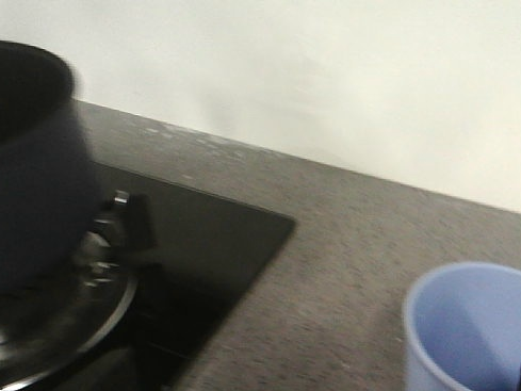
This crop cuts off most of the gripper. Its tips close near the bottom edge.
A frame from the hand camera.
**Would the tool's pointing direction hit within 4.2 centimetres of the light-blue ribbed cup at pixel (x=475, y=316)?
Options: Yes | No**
No

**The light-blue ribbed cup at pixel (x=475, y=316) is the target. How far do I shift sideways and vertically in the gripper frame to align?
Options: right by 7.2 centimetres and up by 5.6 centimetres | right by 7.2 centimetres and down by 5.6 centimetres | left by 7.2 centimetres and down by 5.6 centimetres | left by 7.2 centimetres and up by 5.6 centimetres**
right by 7.2 centimetres and down by 5.6 centimetres

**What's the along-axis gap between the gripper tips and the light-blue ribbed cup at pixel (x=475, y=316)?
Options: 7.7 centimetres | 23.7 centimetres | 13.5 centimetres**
13.5 centimetres

